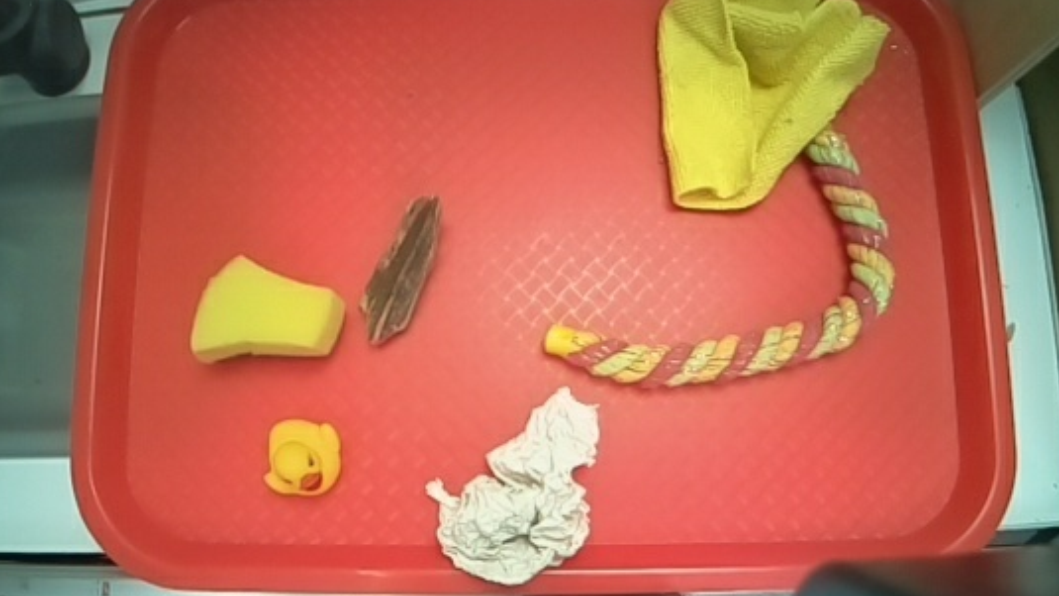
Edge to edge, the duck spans 1 inch.
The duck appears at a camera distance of 10 inches.
